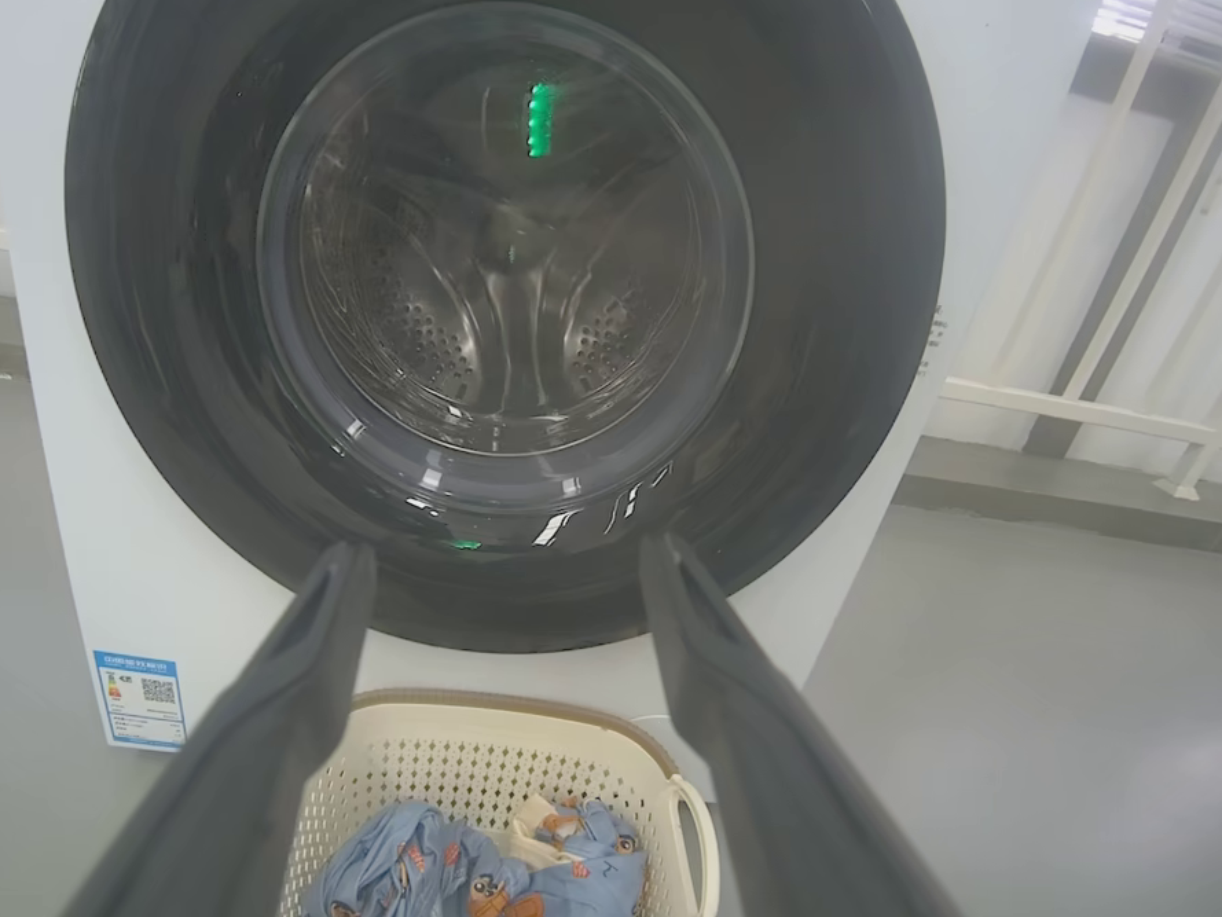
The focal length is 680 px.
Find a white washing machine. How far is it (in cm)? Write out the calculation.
Pixel: (505, 231)
Endpoints: (28, 351), (951, 351)
Apparent size = 951 - 28 = 923 px
Physical size: about 60.9 cm
Depth = focal length * physical size / apparent size = 680 * 60.9 / 923 = 44.9 cm
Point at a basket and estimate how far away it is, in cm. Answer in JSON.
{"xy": [455, 749], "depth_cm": 57.9}
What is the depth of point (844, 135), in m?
0.34
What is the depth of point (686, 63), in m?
0.34
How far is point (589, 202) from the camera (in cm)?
42.6
